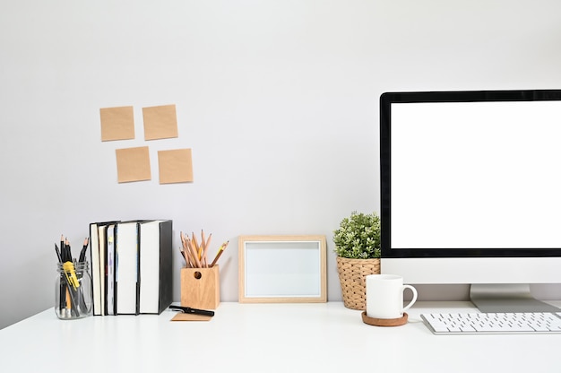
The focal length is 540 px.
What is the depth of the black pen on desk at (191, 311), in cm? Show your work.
Opposite edges: (168, 307), (214, 314)
Actual size ≈ 10.9 cm
Size in pixels = √((214 - 168)² + (314 - 307)²) = 47 px
Depth = focal length × actual size / size in pixels = 540 × 10.9 / 47 = 125.2 cm
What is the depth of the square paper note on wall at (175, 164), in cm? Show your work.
Opposite edges: (158, 166), (192, 166)
Actual size ≈ 9.4 cm
Size in pixels = 192 - 158 = 34 px
Depth = focal length × actual size / size in pixels = 540 × 9.4 / 34 = 149.3 cm
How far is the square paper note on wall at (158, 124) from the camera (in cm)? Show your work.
Opposite edges: (143, 124), (177, 120)
Actual size ≈ 9.3 cm
Size in pixels = √((177 - 143)² + (124 - 120)²) = 34 px
Depth = focal length × actual size / size in pixels = 540 × 9.3 / 34 = 147.7 cm
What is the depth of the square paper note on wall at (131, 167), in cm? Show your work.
Opposite edges: (131, 147), (134, 181)
Actual size ≈ 9.5 cm
Size in pixels = √((134 - 131)² + (181 - 147)²) = 34 px
Depth = focal length × actual size / size in pixels = 540 × 9.5 / 34 = 150.9 cm
